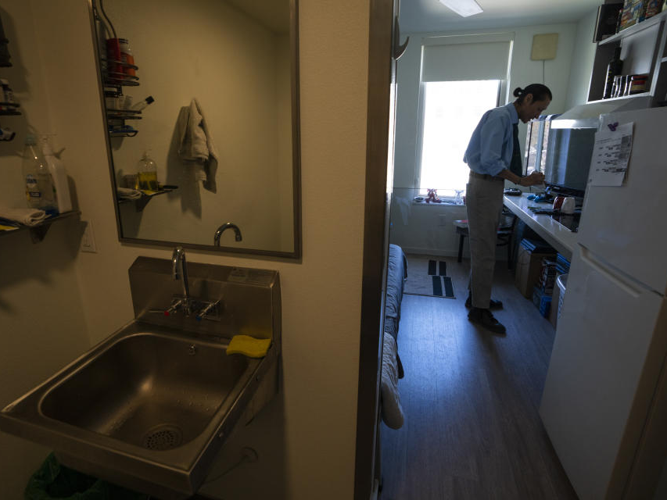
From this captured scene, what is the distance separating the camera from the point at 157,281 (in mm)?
1235

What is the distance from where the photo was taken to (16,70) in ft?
3.68

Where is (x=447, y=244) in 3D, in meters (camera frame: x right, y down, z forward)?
(1.38, -0.07, 4.69)

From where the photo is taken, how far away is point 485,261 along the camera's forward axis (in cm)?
300

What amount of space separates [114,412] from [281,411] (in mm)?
531

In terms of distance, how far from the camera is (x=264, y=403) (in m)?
1.18

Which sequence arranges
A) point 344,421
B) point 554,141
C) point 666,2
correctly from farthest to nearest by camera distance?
point 554,141
point 666,2
point 344,421

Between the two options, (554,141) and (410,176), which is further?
(410,176)

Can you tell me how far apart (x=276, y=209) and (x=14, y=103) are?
791 mm

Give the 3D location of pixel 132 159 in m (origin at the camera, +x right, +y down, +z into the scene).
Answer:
(-0.67, -0.30, 1.24)

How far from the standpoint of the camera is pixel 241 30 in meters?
1.07

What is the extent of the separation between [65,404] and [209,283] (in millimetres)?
512

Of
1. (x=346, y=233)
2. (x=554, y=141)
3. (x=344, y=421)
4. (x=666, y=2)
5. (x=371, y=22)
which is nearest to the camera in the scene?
(x=371, y=22)

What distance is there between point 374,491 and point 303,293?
1.02m

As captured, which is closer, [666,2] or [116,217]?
[116,217]

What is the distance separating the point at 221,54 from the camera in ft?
3.73

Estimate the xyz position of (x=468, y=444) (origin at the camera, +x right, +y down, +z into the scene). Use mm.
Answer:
(676, 979, 1936)

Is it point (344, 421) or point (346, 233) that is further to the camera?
point (344, 421)

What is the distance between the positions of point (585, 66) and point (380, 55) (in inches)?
149

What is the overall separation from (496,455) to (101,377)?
69.9 inches

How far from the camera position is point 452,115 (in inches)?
181

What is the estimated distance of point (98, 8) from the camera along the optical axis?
111 cm

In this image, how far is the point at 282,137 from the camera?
3.39 feet
